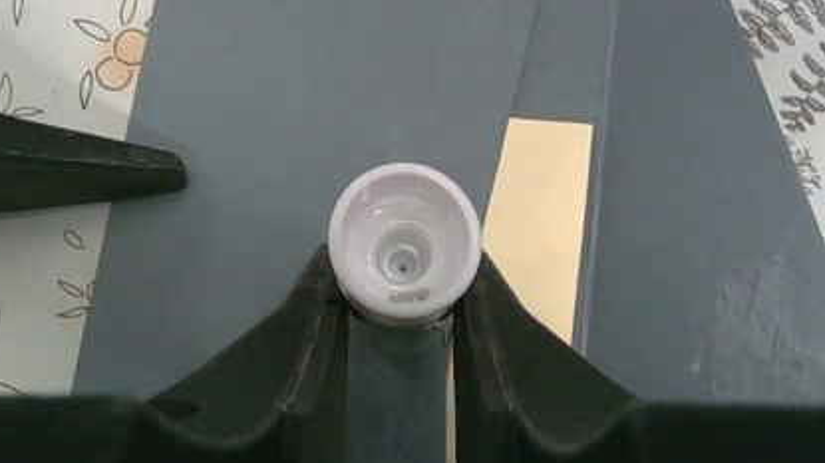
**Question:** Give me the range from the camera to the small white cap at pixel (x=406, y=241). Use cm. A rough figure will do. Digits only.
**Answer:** 10

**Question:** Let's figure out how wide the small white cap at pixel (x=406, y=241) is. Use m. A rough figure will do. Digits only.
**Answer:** 0.02

